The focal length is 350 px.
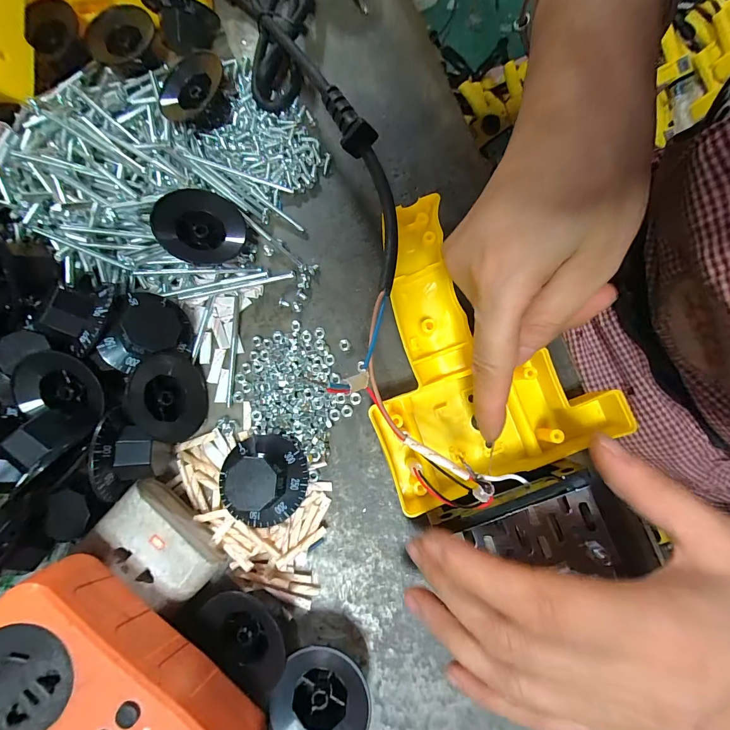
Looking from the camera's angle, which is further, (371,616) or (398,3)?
(398,3)

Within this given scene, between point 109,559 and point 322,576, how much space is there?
0.107m

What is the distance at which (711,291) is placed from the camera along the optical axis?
185 millimetres

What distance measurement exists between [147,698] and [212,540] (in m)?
0.065

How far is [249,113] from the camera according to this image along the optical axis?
24.4cm

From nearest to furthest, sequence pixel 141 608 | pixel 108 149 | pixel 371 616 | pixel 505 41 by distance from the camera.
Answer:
pixel 141 608 < pixel 371 616 < pixel 108 149 < pixel 505 41

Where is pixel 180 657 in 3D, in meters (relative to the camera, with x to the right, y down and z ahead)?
(-0.082, 0.131, 0.158)

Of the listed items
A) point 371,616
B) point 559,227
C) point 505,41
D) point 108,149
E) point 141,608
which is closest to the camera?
point 559,227

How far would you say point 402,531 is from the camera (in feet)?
0.655

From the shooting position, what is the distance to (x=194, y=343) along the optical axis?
22.2 cm

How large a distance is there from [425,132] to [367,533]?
0.860ft

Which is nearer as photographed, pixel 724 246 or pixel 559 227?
pixel 559 227

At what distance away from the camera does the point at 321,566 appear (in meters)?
0.199

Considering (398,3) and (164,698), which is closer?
(164,698)

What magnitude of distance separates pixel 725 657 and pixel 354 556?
0.149 metres

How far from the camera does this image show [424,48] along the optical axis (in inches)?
10.01

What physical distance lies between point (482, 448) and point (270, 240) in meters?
0.182

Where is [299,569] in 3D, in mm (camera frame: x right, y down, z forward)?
(-37, 114, 198)

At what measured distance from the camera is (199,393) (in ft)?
0.704

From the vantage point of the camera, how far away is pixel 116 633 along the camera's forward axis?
0.485 ft

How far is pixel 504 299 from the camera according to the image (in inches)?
5.47

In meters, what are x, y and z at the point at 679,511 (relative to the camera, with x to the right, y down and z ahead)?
(0.121, 0.056, 0.136)

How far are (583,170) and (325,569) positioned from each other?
221 millimetres
